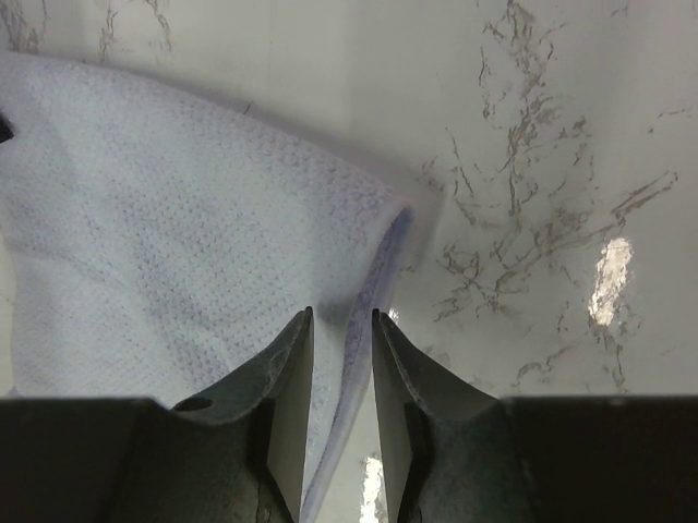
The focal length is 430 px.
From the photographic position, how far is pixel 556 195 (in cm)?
13.5

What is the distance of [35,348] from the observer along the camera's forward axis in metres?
0.288

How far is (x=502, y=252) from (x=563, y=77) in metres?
0.057

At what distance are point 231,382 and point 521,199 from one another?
4.22 inches

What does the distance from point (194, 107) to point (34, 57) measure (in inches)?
4.08

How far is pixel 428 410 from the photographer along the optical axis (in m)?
0.068

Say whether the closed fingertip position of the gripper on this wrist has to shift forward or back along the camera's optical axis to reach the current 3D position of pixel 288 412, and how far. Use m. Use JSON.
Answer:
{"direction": "back", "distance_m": 0.063}

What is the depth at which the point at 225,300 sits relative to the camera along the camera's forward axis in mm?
195

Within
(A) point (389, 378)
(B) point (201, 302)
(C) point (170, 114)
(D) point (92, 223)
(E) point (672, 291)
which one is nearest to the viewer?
(A) point (389, 378)

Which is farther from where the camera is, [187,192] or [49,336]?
[49,336]

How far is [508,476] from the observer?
0.112ft

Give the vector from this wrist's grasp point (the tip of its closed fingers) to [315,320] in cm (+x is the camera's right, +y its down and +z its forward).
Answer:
(-1.1, 0.3, 2.5)

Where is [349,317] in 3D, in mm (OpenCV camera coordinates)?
(1, 21, 165)

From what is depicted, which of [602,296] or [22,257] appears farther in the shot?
[22,257]

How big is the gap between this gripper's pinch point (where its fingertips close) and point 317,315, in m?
0.026

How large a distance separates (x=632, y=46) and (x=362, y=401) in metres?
0.156

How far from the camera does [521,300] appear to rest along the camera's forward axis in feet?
0.481

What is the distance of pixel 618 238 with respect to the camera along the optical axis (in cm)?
13.0

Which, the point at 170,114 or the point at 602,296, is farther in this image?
the point at 170,114

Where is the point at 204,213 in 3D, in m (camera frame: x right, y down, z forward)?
(-0.064, -0.022, 0.190)

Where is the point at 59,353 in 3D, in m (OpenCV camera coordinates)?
(-0.186, 0.059, 0.273)

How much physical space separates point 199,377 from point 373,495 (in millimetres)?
100

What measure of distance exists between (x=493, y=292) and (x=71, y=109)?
21.0 centimetres

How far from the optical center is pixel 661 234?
12.5 centimetres

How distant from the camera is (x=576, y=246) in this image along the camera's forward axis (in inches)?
5.35

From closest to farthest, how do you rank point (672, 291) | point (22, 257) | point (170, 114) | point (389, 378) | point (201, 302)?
point (389, 378), point (672, 291), point (170, 114), point (201, 302), point (22, 257)

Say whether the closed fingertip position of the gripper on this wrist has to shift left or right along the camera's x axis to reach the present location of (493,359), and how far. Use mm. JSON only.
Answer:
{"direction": "right", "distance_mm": 55}
